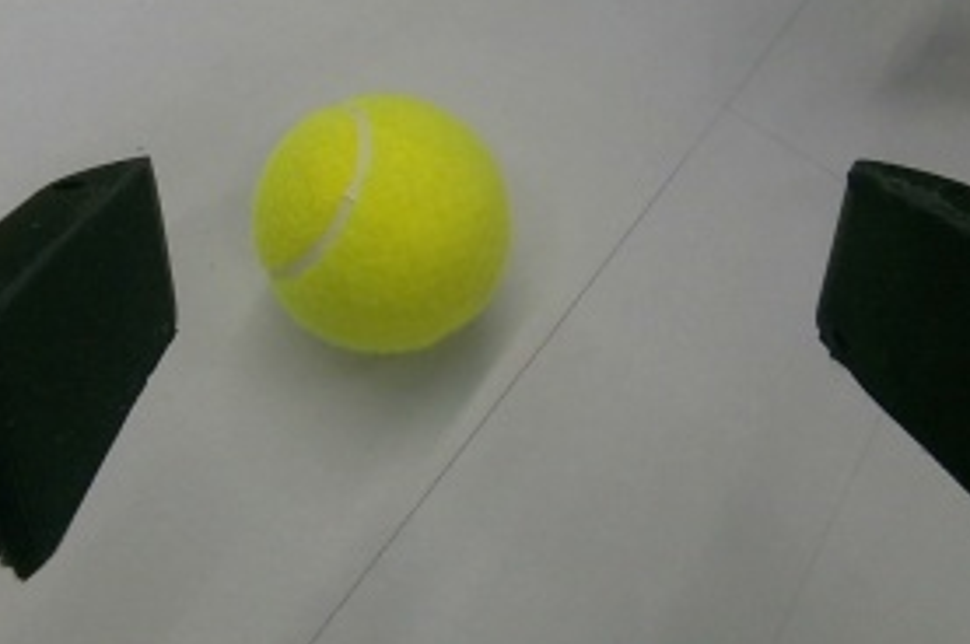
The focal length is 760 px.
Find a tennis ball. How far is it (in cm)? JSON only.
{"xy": [379, 201], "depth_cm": 17.0}
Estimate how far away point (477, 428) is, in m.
0.21
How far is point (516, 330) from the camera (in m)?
0.23
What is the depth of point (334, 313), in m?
0.18
